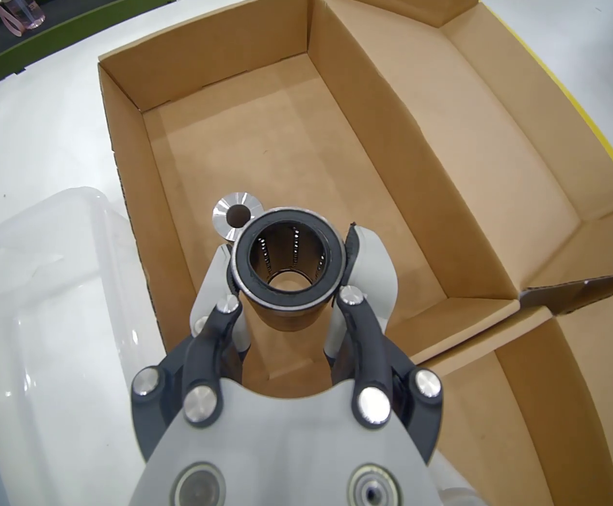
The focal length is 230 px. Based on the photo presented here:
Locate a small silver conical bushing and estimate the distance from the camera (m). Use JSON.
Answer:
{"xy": [235, 214], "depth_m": 0.166}

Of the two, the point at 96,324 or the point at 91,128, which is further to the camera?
the point at 91,128

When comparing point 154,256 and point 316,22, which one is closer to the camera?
point 154,256

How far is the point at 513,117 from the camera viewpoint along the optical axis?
24.8 cm

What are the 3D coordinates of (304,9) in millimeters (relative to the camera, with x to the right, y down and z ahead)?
(-2, -240, 206)

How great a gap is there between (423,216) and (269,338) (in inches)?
6.35

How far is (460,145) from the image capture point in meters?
0.170

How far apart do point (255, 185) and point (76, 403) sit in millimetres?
253

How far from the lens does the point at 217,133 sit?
22.8 cm

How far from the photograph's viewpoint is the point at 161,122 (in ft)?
0.755

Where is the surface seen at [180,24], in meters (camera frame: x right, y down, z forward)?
(-0.111, -0.201, 0.178)

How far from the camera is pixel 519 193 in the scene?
180 mm

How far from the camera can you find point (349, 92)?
20.9 centimetres

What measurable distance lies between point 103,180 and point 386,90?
0.282m

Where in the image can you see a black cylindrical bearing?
(288, 269)

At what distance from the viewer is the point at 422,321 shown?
17.5 cm

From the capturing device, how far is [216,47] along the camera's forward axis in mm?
206

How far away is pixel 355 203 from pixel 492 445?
0.762ft

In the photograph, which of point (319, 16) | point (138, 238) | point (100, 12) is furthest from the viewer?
point (100, 12)
